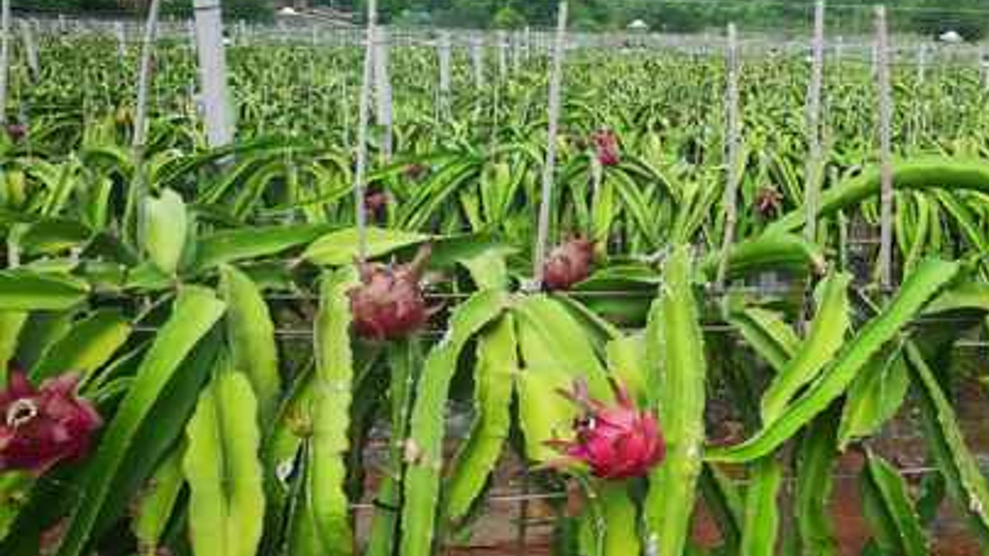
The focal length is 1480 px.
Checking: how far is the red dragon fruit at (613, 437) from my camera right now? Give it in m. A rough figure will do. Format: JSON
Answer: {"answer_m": 1.7}
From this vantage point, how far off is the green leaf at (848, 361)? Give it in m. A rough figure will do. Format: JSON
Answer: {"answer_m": 1.7}
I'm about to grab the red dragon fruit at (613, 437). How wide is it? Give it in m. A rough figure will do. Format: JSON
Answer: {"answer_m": 0.1}
